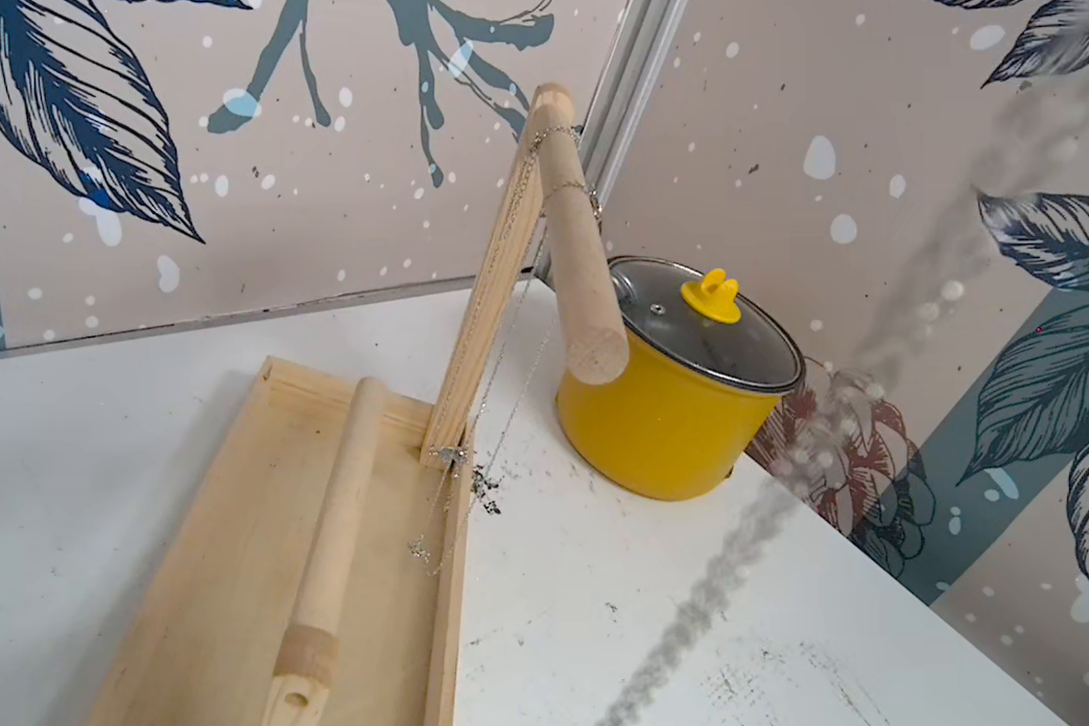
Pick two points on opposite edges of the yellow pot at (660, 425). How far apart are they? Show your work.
Physical size ≈ 16.7 cm
Edge pixels: (594, 465), (735, 282)
Size in the image = √((735 − 594)² + (465 − 282)²) = 231 px
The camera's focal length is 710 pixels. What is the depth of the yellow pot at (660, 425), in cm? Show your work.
Depth = focal length × physical size / size in the image = 710 × 16.7 / 231 = 51.3 cm
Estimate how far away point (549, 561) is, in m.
0.48
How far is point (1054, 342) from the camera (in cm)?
52.4
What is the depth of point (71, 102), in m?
0.44
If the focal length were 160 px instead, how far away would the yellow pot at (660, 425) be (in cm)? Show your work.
Depth = focal length × physical size / size in the image = 160 × 16.7 / 231 = 11.6 cm
